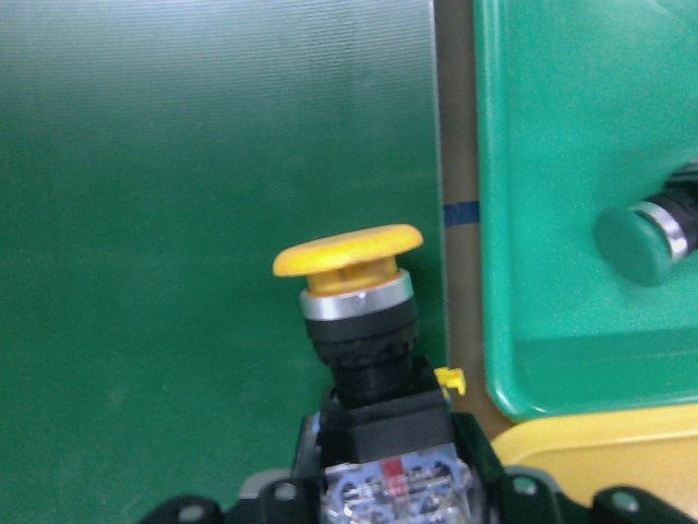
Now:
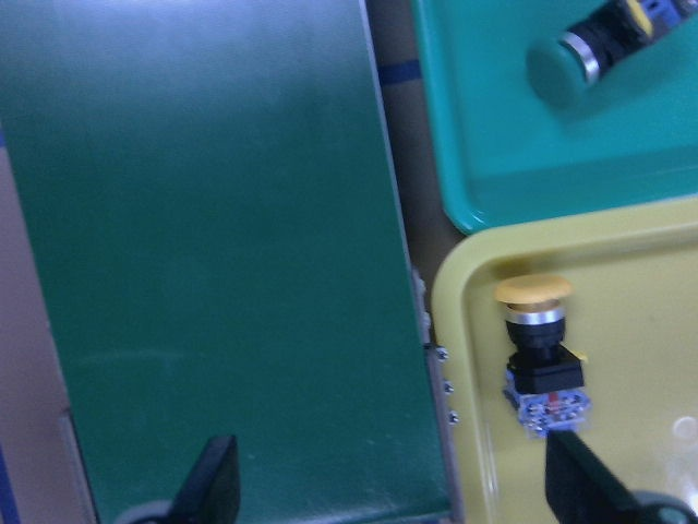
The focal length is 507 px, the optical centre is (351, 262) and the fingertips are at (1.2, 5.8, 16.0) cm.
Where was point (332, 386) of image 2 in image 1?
out of view
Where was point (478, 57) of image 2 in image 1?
[541, 206]
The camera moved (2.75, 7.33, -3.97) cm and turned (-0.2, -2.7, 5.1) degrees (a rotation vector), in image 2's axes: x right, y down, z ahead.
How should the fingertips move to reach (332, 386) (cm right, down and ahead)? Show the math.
Match in image 1: out of view, so can't triangulate
Depth: about 21.3 cm
Right of the camera = (x - centre x) * depth / focal length = (332 - 351) * 21.3 / 507 = -0.8 cm
Down from the camera = (y - centre y) * depth / focal length = (386 - 262) * 21.3 / 507 = 5.2 cm
From the fingertips = (right, down, depth) - fingertips = (-0.8, 5.2, 21.3) - (1.2, 5.8, 16.0) = (-2.0, -0.6, 5.3) cm
Between the fingers? no
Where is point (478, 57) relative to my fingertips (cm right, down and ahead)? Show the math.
Match in image 1: (541, 206)
Lens distortion: small
Corrected for the turn = (541, 206) rotated by (0.2, 2.7, -5.1) degrees = (563, 185)
Parallax in y = 185 - 57 = 128 px
Pixels from centre = 185 - 262 = -77 px
Depth = (focal length * move down - pixels from centre * move ahead) / parallax = (507 * 7.33 - (-77) * (-3.97)) / 128 = (3716.31 - 305.69) / 128 = 3410.62 / 128 = 26.6 cm
Right of the camera = (x - centre x) * depth / focal length = (478 - 351) * 26.6 / 507 = 6.7 cm
Down from the camera = (y - centre y) * depth / focal length = (57 - 262) * 26.6 / 507 = -10.8 cm
From the fingertips = (right, down, depth) - fingertips = (6.7, -10.8, 26.6) - (1.2, 5.8, 16.0) = (5.5, -16.6, 10.6) cm
Between the fingers? no
